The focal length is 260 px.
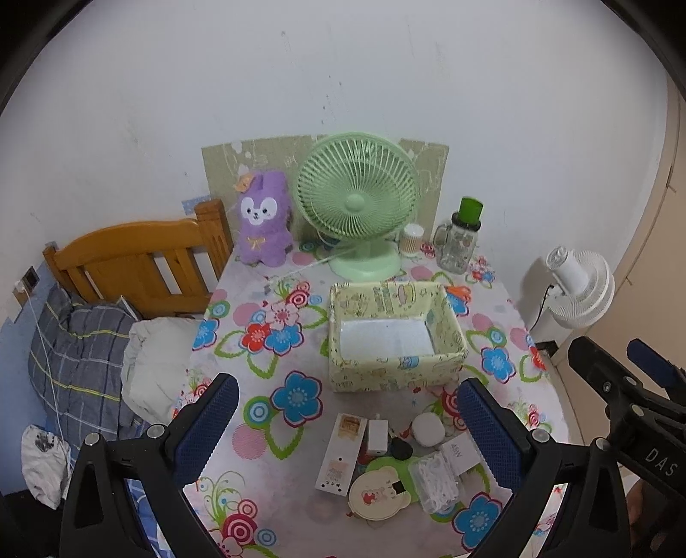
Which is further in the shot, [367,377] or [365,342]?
[365,342]

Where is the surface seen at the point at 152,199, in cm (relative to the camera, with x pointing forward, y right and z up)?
(55.0, -54.1, 28.0)

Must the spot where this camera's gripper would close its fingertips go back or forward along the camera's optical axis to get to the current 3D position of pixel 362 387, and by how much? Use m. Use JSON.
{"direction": "forward", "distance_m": 0.254}

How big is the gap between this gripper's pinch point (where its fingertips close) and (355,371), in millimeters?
224

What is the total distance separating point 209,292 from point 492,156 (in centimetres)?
94.0

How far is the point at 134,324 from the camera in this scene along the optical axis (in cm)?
57.2

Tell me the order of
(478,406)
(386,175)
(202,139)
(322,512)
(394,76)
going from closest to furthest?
(478,406), (322,512), (386,175), (394,76), (202,139)

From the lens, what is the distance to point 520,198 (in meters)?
0.611

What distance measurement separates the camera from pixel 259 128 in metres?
0.476

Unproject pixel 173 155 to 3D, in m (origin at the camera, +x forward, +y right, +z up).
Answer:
(0.477, -0.428, 0.360)

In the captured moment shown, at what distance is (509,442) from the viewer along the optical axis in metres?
0.064

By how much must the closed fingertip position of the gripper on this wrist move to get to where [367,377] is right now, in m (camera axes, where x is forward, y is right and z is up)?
(0.230, 0.031, -0.075)

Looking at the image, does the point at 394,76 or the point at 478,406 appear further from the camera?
the point at 394,76

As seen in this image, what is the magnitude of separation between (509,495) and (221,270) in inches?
33.01

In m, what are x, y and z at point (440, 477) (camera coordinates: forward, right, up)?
(0.280, 0.128, -0.239)

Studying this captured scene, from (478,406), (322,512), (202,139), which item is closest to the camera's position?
(478,406)

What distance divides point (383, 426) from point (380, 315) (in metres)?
0.211

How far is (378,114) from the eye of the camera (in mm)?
471

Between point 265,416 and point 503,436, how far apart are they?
372mm

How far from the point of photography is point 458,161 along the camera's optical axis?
0.549m

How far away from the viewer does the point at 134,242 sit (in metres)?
0.594

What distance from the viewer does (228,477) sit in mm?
290

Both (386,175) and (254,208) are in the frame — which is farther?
(254,208)

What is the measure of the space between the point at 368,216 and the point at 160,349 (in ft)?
1.754

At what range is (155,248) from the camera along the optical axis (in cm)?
62.2

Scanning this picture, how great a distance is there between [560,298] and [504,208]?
1.193 ft

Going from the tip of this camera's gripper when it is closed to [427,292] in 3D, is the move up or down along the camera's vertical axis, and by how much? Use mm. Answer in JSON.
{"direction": "up", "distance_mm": 48}
